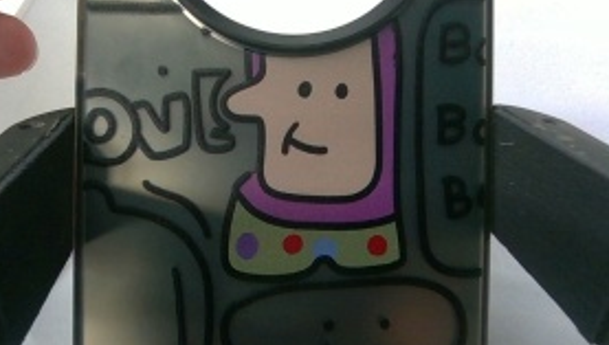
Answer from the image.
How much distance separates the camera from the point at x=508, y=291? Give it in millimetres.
150mm from the camera.

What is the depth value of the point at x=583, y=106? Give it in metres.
It's roughly 0.162m from the lens.

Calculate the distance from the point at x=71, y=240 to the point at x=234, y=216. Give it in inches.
About 1.2in.

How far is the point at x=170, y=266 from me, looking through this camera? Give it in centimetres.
I'd say 8.7cm.

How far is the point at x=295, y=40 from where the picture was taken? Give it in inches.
Its depth is about 3.7in.

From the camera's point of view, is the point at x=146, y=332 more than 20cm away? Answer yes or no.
No.

